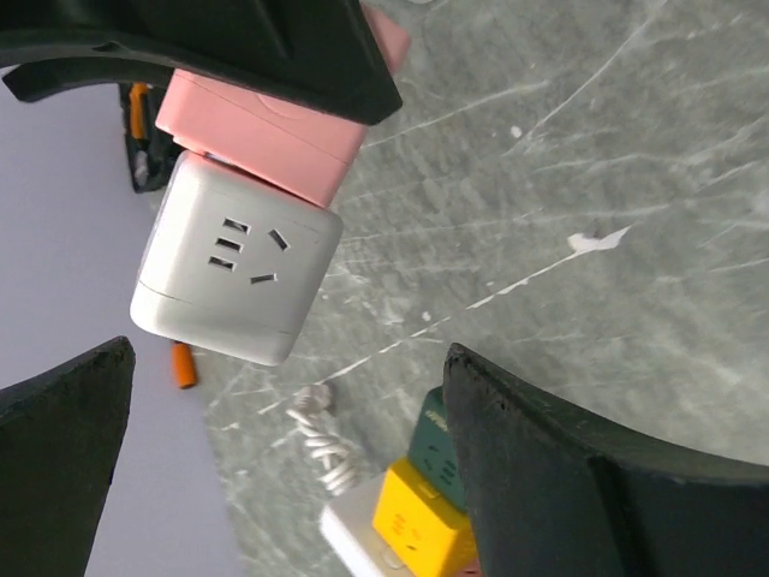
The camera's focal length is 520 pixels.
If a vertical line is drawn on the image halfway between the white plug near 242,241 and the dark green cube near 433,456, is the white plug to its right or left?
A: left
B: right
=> A: left
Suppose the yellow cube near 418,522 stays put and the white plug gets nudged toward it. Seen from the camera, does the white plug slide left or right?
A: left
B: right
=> B: right
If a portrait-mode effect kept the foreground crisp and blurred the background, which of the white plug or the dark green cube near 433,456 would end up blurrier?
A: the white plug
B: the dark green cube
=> B: the dark green cube
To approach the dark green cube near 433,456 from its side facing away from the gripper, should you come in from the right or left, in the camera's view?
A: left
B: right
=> B: right
